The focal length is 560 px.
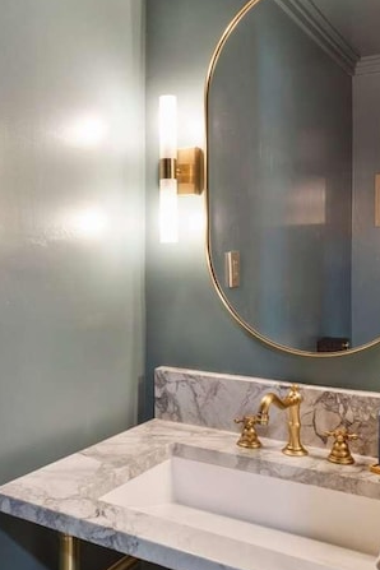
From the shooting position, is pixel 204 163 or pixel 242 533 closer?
pixel 242 533

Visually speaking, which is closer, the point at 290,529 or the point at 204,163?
the point at 290,529

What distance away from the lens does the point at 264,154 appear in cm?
139

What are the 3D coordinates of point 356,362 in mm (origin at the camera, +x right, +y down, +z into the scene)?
(364, 173, 1294)

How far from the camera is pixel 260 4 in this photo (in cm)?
137

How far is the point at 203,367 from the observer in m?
1.47

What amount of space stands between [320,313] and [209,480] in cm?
45

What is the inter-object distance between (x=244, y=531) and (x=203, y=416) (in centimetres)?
33

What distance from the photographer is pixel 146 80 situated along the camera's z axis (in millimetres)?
1550

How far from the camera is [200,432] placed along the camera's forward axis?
54.6 inches

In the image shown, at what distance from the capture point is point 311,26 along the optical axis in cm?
132

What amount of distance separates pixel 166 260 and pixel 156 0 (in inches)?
28.1

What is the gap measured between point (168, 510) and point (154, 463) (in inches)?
4.0

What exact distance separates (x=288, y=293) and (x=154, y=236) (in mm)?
400

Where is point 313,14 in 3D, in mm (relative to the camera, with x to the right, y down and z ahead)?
(275, -617, 1310)

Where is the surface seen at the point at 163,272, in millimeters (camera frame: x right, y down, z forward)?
(-76, -35, 1526)

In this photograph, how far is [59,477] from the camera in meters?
1.06

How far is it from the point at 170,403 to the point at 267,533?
431mm

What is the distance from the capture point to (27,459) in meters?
1.16

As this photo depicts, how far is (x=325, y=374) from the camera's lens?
1.32 meters

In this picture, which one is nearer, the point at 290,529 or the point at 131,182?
the point at 290,529
